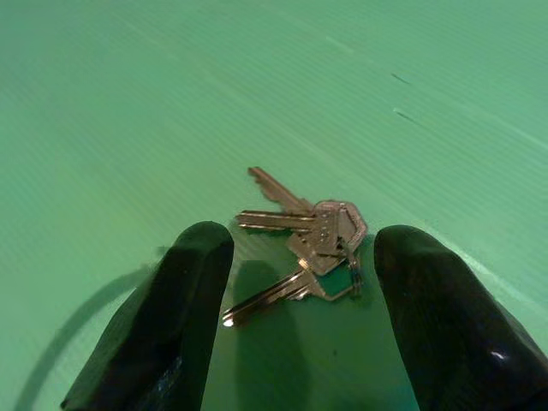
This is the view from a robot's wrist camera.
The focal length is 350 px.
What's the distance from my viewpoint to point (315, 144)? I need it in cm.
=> 14.6cm.
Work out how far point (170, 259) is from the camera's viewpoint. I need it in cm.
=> 7.5cm.
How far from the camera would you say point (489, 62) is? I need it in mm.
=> 155mm.
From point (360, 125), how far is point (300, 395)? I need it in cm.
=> 10.5cm.
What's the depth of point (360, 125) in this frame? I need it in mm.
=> 148mm.
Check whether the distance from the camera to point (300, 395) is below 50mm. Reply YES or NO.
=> NO.
